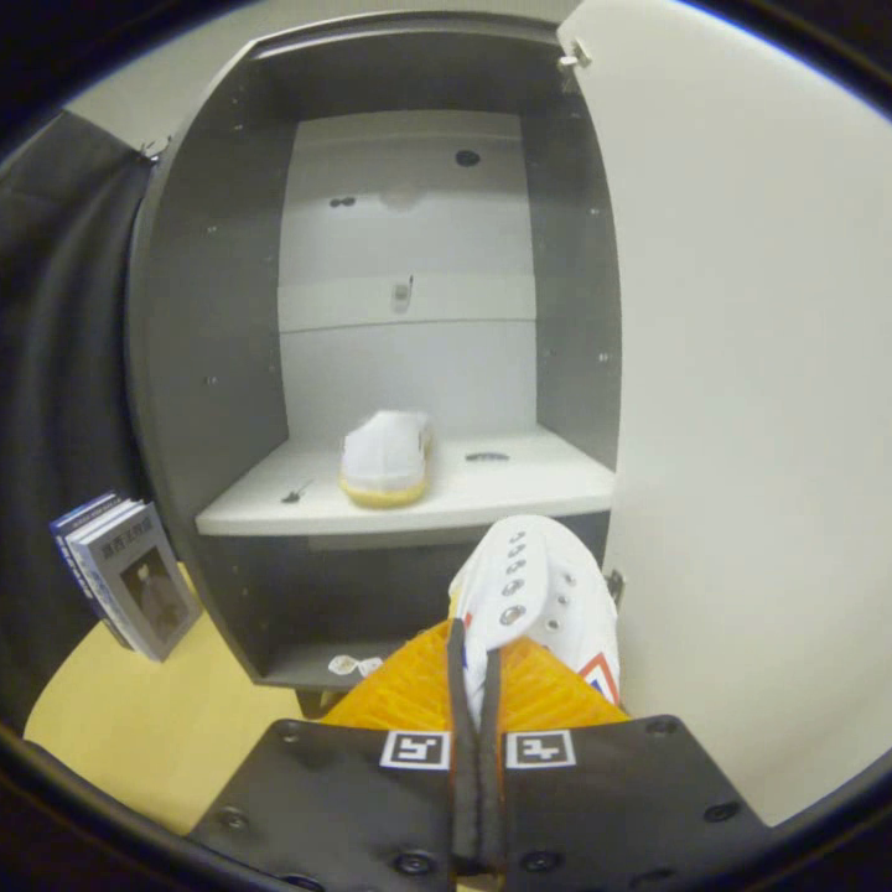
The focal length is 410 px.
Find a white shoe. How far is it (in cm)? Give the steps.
Location: (387, 444)
Edge pixels: (342, 455), (426, 462)
Size in pixels = sqrt((426 - 342)^2 + (462 - 455)^2) = 84 px
Physical size ≈ 5.7 cm
Depth = focal length * physical size / size in pixels = 410 * 5.7 / 84 = 27.8 cm
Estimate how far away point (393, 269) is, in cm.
46.5
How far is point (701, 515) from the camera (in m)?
0.203
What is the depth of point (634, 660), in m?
0.268
